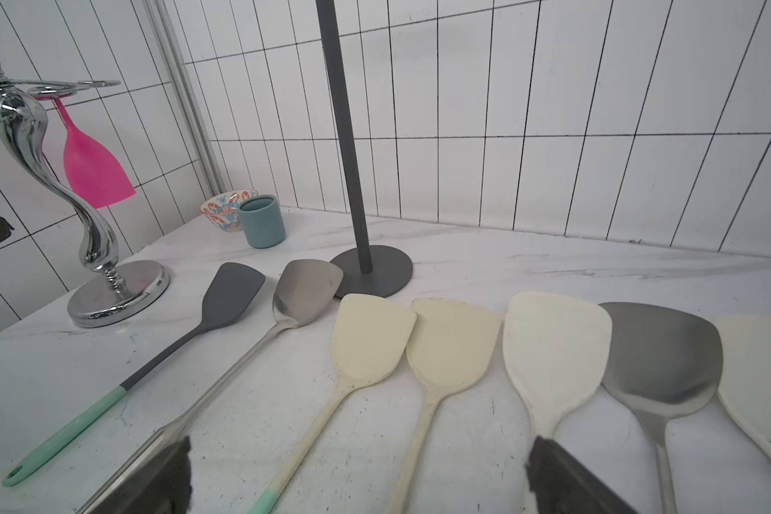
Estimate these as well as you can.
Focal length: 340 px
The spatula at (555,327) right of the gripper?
Yep.
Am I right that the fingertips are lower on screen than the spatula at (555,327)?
Yep.
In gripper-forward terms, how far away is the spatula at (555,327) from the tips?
217 millimeters.
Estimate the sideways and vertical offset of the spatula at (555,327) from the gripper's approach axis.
Right: 195 millimeters, then down: 113 millimeters.
